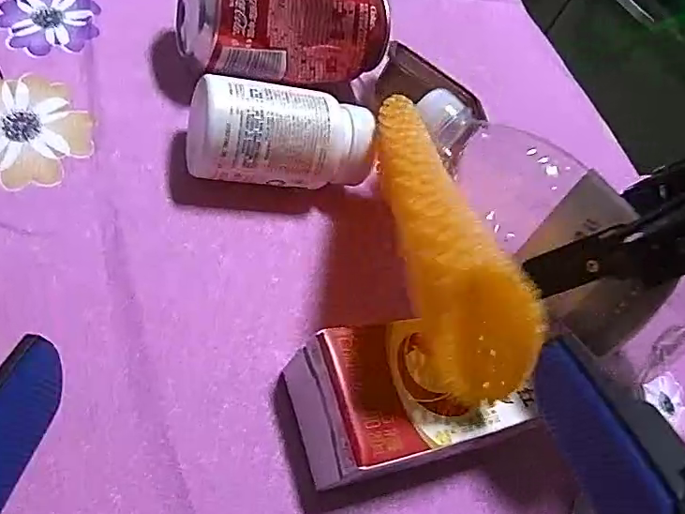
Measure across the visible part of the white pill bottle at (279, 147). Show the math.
Actual size: about 4.6 cm
Edges: (275, 187), (286, 85)
Size in the image = sqrt((286 - 275)^2 + (187 - 85)^2) = 103 px
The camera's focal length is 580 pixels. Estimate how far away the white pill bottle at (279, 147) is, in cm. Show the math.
Distance = focal length * actual size / size in the image = 580 * 4.6 / 103 = 25.9 cm
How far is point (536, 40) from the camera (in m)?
0.503
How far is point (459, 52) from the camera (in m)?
0.432
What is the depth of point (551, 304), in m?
0.221
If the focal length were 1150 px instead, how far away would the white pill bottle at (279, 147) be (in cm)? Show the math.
Distance = focal length * actual size / size in the image = 1150 * 4.6 / 103 = 51.4 cm
